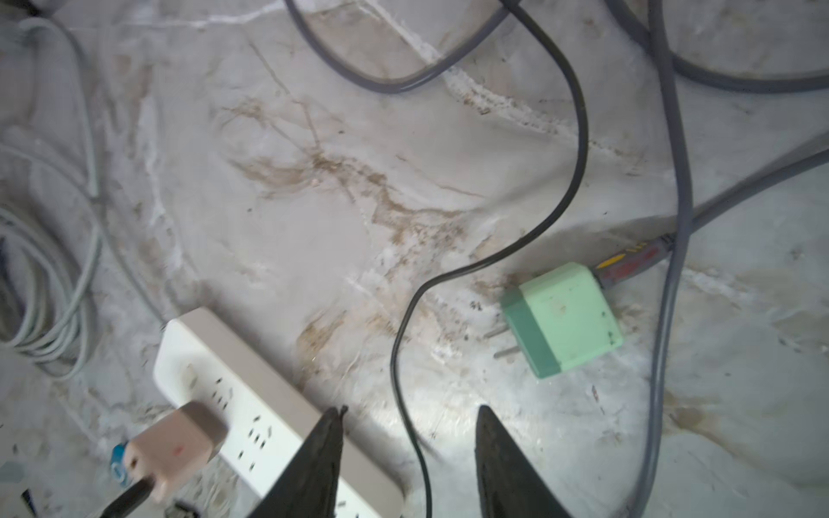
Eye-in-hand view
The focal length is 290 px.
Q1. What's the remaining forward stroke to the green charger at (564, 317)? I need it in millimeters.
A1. Around 51 mm forward.

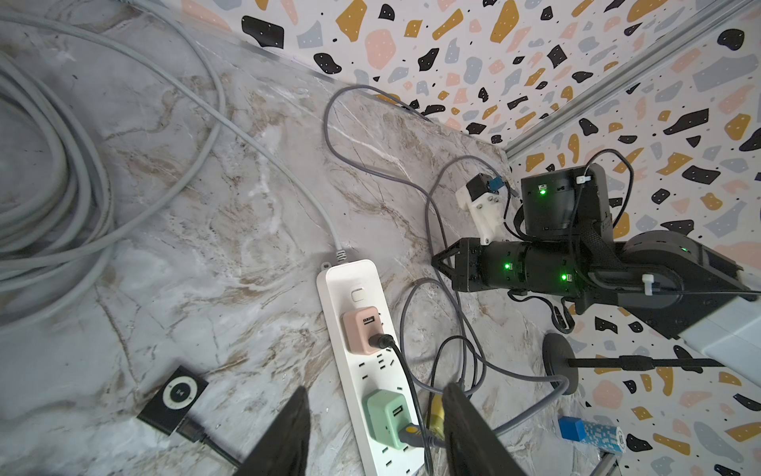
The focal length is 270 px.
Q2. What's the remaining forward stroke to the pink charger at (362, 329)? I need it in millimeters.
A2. Around 134 mm forward.

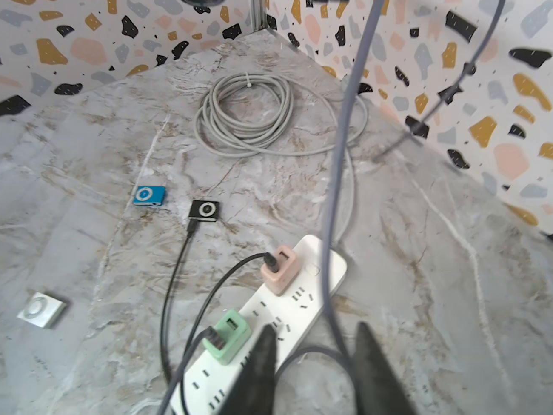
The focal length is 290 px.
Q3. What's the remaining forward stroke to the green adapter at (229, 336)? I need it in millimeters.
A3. Around 122 mm forward.

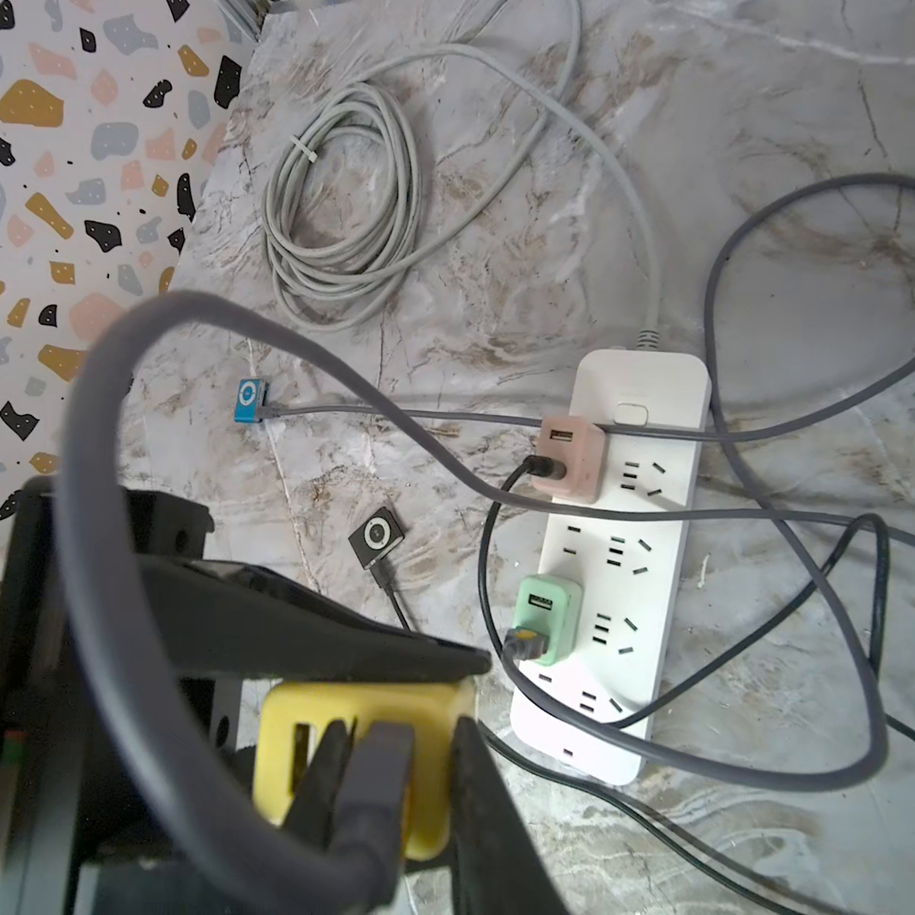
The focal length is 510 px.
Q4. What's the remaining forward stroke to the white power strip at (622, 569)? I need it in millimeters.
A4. Around 173 mm forward.

